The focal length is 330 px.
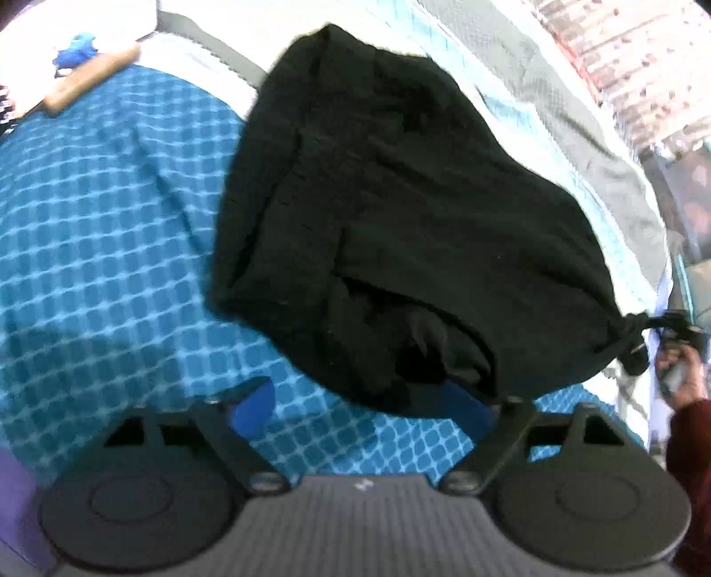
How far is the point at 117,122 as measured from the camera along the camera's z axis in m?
0.143

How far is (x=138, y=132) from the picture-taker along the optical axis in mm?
150

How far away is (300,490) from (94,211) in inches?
7.12

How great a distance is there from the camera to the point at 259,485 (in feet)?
0.188

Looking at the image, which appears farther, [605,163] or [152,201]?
[605,163]

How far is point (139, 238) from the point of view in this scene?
146 mm

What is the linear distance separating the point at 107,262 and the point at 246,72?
0.178 m

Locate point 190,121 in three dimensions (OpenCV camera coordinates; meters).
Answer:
(-0.116, -0.121, 0.171)

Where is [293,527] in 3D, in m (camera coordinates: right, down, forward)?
(-0.013, 0.038, 0.046)

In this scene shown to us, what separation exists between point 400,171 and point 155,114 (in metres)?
0.174

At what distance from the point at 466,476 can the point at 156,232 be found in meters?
0.180

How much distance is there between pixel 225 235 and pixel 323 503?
14.2 centimetres

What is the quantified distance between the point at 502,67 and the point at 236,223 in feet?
1.828

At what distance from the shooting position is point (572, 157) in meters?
0.512

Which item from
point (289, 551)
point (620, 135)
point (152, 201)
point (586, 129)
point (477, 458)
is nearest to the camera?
point (289, 551)

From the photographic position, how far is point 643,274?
2.080ft

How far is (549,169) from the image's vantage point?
490mm

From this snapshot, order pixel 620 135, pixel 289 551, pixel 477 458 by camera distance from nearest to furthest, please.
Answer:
pixel 289 551, pixel 477 458, pixel 620 135

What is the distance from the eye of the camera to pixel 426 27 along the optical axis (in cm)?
36.5

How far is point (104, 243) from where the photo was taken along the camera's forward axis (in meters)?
0.134

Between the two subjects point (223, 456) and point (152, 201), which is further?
point (152, 201)

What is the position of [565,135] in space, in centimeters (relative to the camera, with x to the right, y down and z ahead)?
(39.3, -33.5, 50.1)

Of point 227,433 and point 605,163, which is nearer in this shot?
point 227,433
